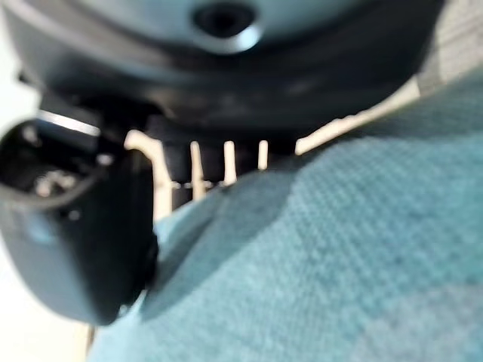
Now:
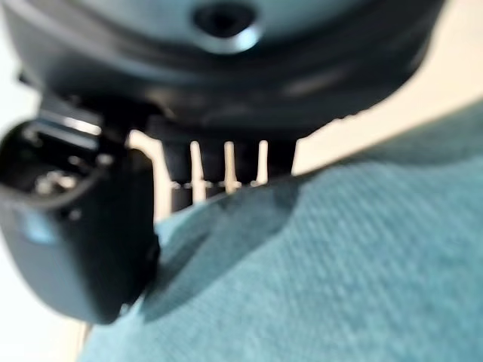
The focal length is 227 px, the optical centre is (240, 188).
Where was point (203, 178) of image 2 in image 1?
on the gripper
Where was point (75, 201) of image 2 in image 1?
on the gripper
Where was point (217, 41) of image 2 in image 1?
on the gripper
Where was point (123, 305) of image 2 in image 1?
on the gripper
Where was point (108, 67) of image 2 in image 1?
on the gripper
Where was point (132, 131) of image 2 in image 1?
on the gripper
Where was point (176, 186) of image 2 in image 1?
on the gripper
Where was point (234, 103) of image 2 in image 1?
on the gripper
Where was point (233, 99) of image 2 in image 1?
on the gripper
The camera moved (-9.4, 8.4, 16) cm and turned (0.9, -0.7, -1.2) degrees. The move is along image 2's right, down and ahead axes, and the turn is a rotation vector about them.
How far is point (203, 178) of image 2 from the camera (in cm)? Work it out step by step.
In image 1: it moves with the camera, so can't triangulate
Depth by eye ≈ 14.2 cm
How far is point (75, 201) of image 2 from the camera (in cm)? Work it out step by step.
In image 1: it moves with the camera, so can't triangulate
Depth by eye ≈ 5.5 cm
